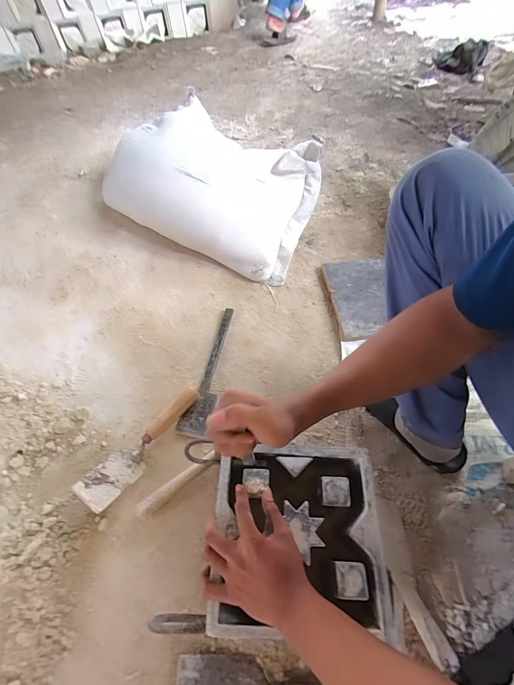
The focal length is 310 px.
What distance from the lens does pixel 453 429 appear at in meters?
0.51

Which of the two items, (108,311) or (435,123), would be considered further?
(435,123)

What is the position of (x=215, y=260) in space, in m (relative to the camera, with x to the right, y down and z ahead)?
(-0.117, -0.234, 0.873)

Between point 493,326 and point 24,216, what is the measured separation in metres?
1.26

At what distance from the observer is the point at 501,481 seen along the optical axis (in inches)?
22.65

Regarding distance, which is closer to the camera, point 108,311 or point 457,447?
point 457,447

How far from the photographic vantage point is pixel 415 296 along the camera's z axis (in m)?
0.45

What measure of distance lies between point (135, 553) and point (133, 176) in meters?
0.91

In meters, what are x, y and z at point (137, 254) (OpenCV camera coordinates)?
(-0.346, -0.255, 0.893)

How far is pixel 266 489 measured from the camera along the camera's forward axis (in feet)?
1.47

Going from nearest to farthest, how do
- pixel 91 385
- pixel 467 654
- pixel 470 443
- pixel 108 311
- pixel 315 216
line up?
pixel 467 654, pixel 470 443, pixel 91 385, pixel 108 311, pixel 315 216

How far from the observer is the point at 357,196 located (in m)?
1.08

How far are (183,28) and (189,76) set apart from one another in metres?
0.56

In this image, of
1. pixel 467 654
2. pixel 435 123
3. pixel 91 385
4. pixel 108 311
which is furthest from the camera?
pixel 435 123

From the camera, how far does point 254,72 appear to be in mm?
1683

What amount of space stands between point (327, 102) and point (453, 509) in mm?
1868

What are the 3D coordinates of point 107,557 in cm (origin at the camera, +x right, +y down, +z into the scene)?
(-25.5, 36.6, 52.4)

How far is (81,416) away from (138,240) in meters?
0.54

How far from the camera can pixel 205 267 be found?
87.0 centimetres

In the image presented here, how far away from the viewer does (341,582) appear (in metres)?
0.40

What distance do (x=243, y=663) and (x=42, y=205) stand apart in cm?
127.9

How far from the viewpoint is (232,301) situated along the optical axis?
0.80m

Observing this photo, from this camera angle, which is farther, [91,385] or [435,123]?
[435,123]
